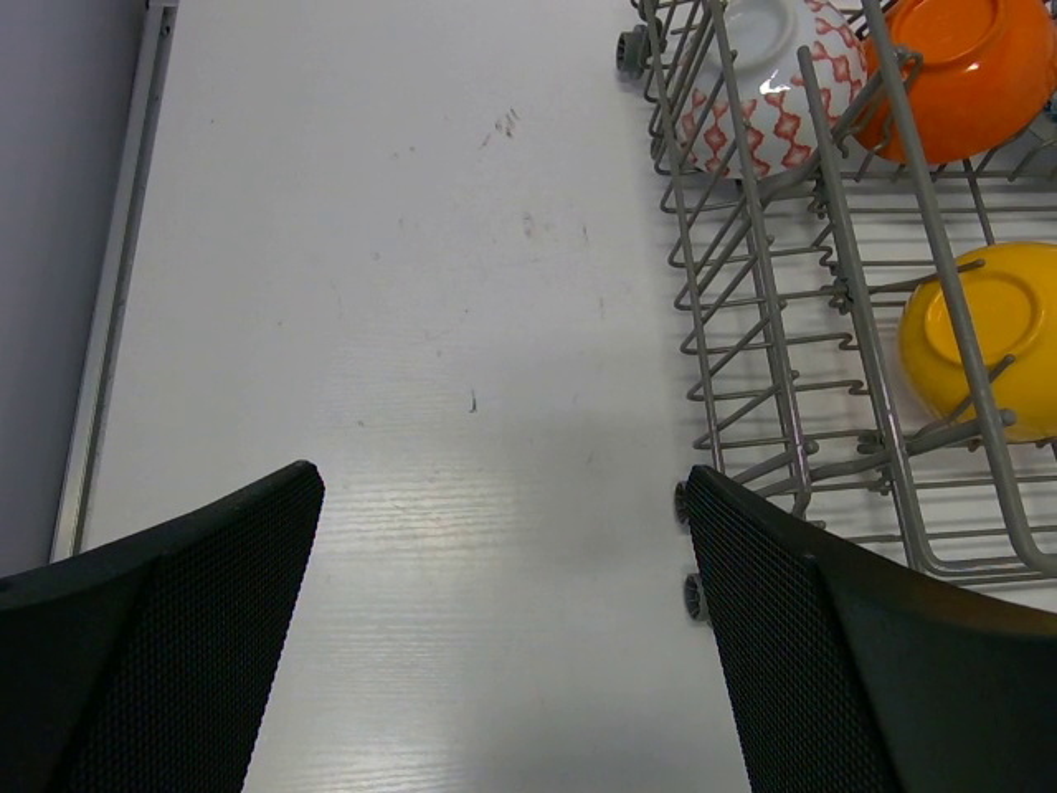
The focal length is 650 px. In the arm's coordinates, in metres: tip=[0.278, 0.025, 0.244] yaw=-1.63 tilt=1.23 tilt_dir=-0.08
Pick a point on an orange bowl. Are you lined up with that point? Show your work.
Orange bowl: pixel (985, 81)
Spot straight below the gripper: (488, 571)
Offset right in the image ≈ 0.270 m
Offset up in the image ≈ 0.261 m
Image right, in the arm's axes = (cos(yaw), sin(yaw)) = (cos(-1.63), sin(-1.63)) = (-0.059, -0.998)
Image up, in the arm's axes = (-sin(yaw), cos(yaw)) = (0.998, -0.059)
Move = offset right · image right + offset up · image up = 0.270 · (-0.059, -0.998) + 0.261 · (0.998, -0.059) = (0.245, -0.285) m
Goal = tip + move = (0.278, 0.025) + (0.245, -0.285) = (0.523, -0.260) m
Length of the move = √(0.245² + (-0.285)²) = 0.376 m
Lined up (within 0.02 m)? 0.376 ≥ 0.02, so no
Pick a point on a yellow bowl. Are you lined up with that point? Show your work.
Yellow bowl: pixel (1011, 293)
Spot straight below the gripper: (488, 571)
Offset right in the image ≈ 0.256 m
Offset up in the image ≈ 0.128 m
Image right, in the arm's axes = (cos(yaw), sin(yaw)) = (cos(-1.63), sin(-1.63)) = (-0.059, -0.998)
Image up, in the arm's axes = (-sin(yaw), cos(yaw)) = (0.998, -0.059)
Move = offset right · image right + offset up · image up = 0.256 · (-0.059, -0.998) + 0.128 · (0.998, -0.059) = (0.113, -0.263) m
Goal = tip + move = (0.278, 0.025) + (0.113, -0.263) = (0.391, -0.238) m
Length of the move = √(0.113² + (-0.263)²) = 0.286 m
Lined up (within 0.02 m)? 0.286 ≥ 0.02, so no
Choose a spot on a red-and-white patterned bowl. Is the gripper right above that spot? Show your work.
Red-and-white patterned bowl: pixel (768, 32)
Spot straight below the gripper: (488, 571)
Offset right in the image ≈ 0.145 m
Offset up in the image ≈ 0.280 m
Image right, in the arm's axes = (cos(yaw), sin(yaw)) = (cos(-1.63), sin(-1.63)) = (-0.059, -0.998)
Image up, in the arm's axes = (-sin(yaw), cos(yaw)) = (0.998, -0.059)
Move = offset right · image right + offset up · image up = 0.145 · (-0.059, -0.998) + 0.280 · (0.998, -0.059) = (0.271, -0.161) m
Goal = tip + move = (0.278, 0.025) + (0.271, -0.161) = (0.549, -0.136) m
Length of the move = √(0.271² + (-0.161)²) = 0.315 m
Lined up (within 0.02 m)? 0.315 ≥ 0.02, so no
